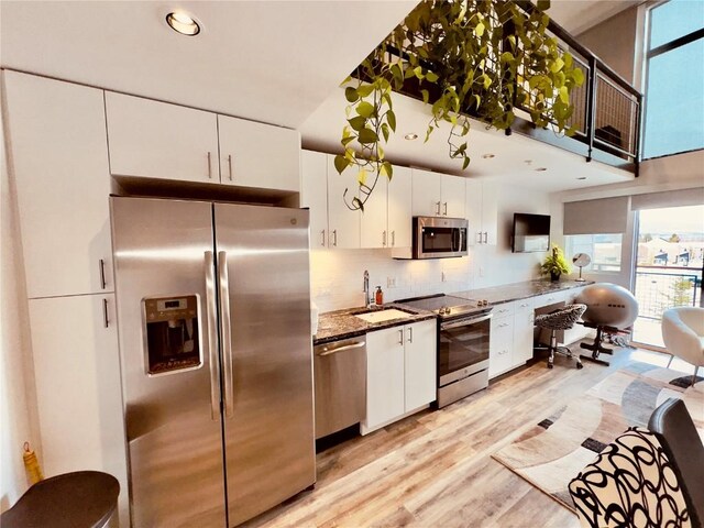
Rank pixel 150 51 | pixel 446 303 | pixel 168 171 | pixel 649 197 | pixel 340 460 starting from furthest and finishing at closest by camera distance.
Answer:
pixel 649 197, pixel 446 303, pixel 340 460, pixel 168 171, pixel 150 51

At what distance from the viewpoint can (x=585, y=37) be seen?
4934 millimetres

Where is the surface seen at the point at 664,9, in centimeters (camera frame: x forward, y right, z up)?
(415, 452, 368)

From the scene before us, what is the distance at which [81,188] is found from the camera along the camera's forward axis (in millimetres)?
1357

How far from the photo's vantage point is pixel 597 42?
4742mm

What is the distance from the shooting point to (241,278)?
1559 mm

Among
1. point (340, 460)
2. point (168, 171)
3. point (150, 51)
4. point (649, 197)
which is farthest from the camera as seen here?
point (649, 197)

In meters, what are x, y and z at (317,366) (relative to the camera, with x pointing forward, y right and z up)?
(2.10, -0.25, -0.75)

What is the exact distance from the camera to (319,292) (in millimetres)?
2746

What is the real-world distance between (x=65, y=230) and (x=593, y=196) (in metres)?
6.19

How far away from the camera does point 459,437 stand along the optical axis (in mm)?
2422

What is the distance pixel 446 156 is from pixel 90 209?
274 centimetres

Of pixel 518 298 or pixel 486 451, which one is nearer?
pixel 486 451

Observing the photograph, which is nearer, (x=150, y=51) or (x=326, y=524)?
(x=150, y=51)

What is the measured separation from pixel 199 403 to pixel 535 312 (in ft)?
13.8

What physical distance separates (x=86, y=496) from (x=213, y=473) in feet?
1.75

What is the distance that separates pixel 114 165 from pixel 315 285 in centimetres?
169

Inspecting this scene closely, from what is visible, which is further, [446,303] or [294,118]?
[446,303]

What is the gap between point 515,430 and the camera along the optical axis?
98.5 inches

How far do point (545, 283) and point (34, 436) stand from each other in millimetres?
5569

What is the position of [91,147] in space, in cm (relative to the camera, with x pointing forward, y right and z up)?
(136, -124, 55)

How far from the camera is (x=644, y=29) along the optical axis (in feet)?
14.0

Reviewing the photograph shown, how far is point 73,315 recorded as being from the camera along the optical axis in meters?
1.36
